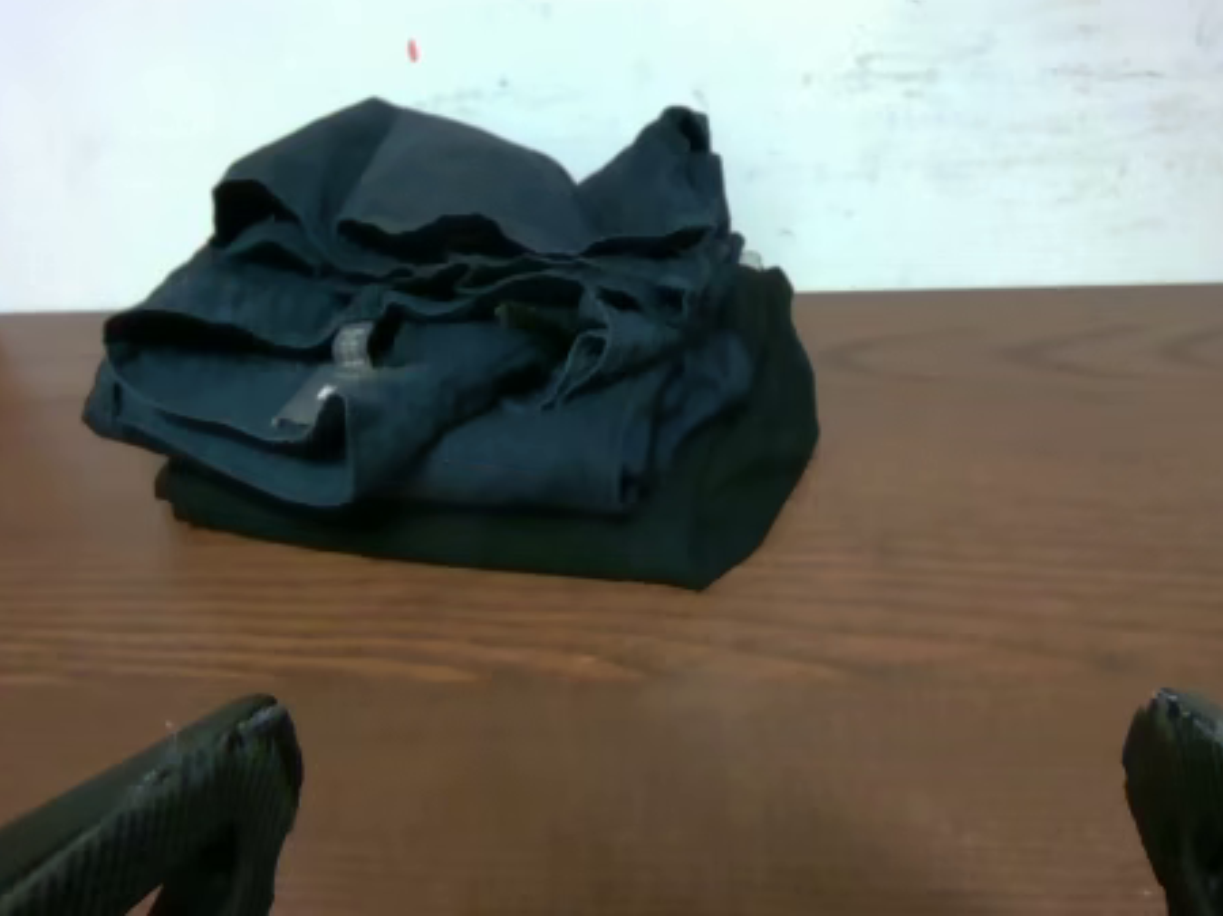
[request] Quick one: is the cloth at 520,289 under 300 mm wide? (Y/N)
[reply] Y
